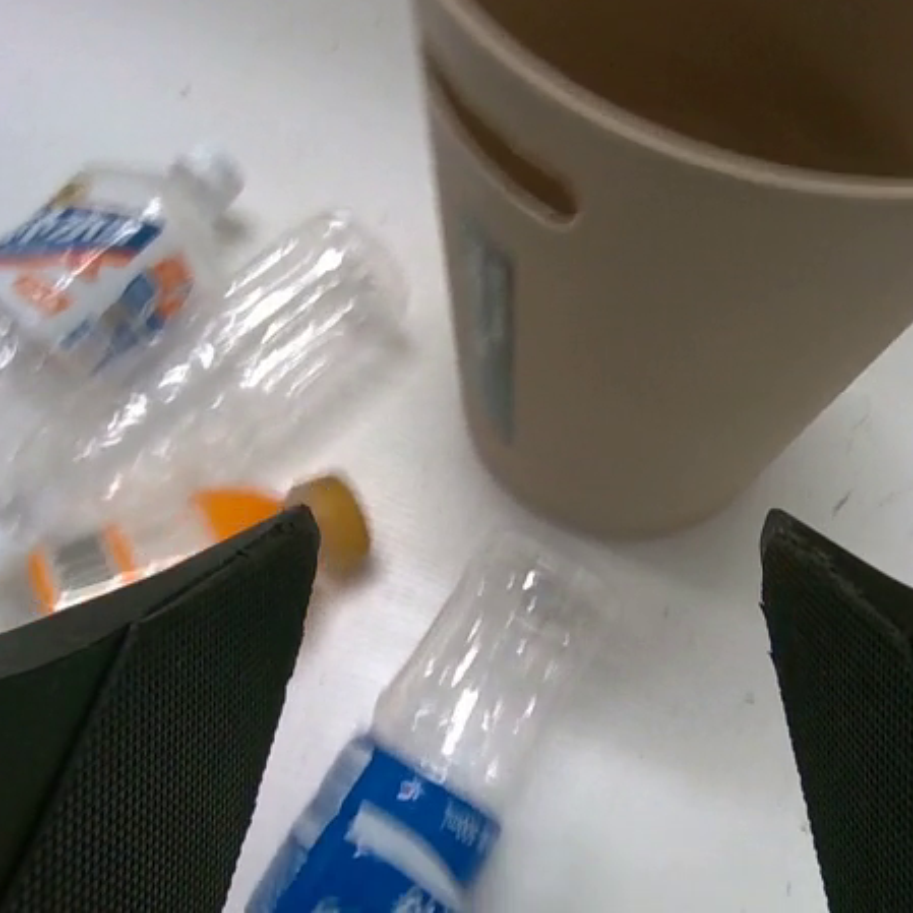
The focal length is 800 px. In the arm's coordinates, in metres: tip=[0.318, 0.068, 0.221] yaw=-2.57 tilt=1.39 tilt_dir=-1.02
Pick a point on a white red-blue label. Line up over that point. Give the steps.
White red-blue label: at (88, 277)
Where the gripper would land: (498, 717)
Error right in the picture ≈ -0.183 m
Error up in the picture ≈ 0.161 m
Picture right, in the arm's axes = (cos(yaw), sin(yaw)) = (cos(-2.57), sin(-2.57)) = (-0.841, -0.541)
Picture up, in the arm's axes = (-sin(yaw), cos(yaw)) = (0.541, -0.841)
Move = error right × picture right + error up × picture up = -0.183 × (-0.841, -0.541) + 0.161 × (0.541, -0.841) = (0.241, -0.036) m
Target = tip + move = (0.318, 0.068) + (0.241, -0.036) = (0.559, 0.032) m
Length of the move = √(0.241² + (-0.036)²) = 0.244 m
Lined up before the move (within 0.02 m)? 0.244 ≥ 0.02, so no
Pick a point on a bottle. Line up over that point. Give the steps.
Bottle: at (399, 830)
Where the gripper would land: (498, 717)
Error right in the picture ≈ -0.031 m
Error up in the picture ≈ -0.046 m
Picture right, in the arm's axes = (cos(yaw), sin(yaw)) = (cos(-2.57), sin(-2.57)) = (-0.841, -0.541)
Picture up, in the arm's axes = (-sin(yaw), cos(yaw)) = (0.541, -0.841)
Move = error right × picture right + error up × picture up = -0.031 × (-0.841, -0.541) + (-0.046) × (0.541, -0.841) = (0.001, 0.055) m
Target = tip + move = (0.318, 0.068) + (0.001, 0.055) = (0.319, 0.123) m
Length of the move = √(0.001² + 0.055²) = 0.055 m
Lined up before the move (within 0.02 m)? 0.055 ≥ 0.02, so no
